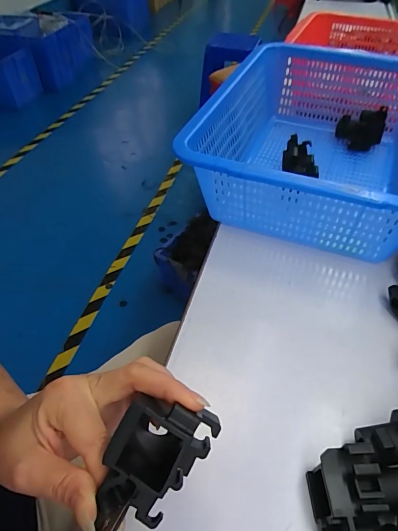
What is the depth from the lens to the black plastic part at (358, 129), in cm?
56.6
